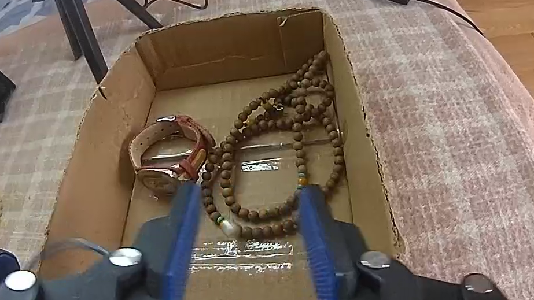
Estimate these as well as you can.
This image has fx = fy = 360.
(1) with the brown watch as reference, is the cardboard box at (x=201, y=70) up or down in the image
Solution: up
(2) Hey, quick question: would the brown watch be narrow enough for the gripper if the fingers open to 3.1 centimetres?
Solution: no
